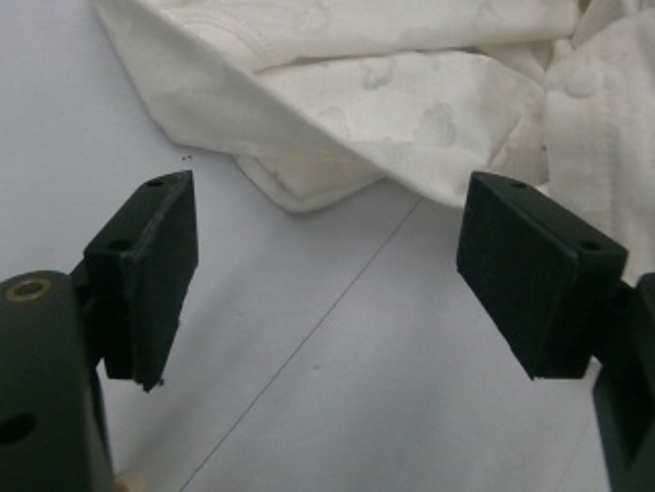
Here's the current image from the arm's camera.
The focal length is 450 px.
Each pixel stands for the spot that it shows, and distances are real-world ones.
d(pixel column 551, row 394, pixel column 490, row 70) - 122mm
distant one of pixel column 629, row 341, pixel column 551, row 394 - pixel column 551, row 394
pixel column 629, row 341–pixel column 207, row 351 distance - 107mm
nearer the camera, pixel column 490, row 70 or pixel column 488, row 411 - pixel column 488, row 411
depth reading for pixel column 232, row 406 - 132mm
